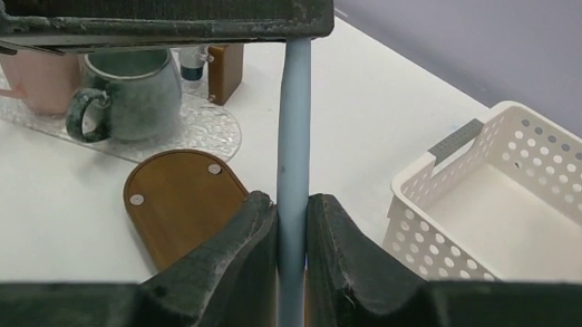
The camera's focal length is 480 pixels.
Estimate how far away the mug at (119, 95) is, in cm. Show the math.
True size ~ 10.1 cm
Edge pixels: (74, 97), (181, 94)
Size in pixels = sqrt((181 - 74)**2 + (97 - 94)**2) = 107 px
Depth = focal length * true size / size in pixels = 480 * 10.1 / 107 = 45.3 cm
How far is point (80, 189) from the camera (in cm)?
45.1
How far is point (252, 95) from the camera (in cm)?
58.6
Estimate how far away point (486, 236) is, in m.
0.463
